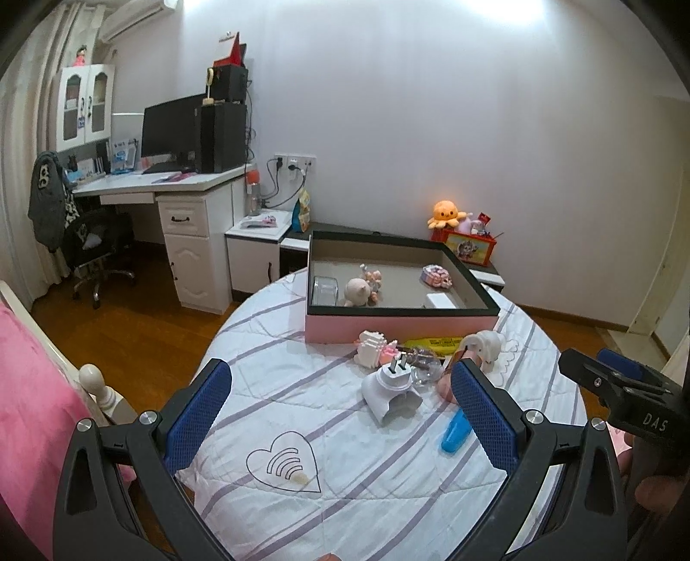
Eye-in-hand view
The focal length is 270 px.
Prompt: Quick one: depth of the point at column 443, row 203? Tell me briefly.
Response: Looks like 128.4 cm.

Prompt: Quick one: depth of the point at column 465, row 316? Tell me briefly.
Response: Looks like 33.4 cm.

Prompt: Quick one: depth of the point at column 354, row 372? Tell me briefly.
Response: Looks like 30.0 cm.

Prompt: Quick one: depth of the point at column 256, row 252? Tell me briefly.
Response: Looks like 128.2 cm.

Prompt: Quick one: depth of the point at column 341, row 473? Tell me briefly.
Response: Looks like 19.2 cm.

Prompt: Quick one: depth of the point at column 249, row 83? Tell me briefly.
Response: Looks like 112.7 cm.

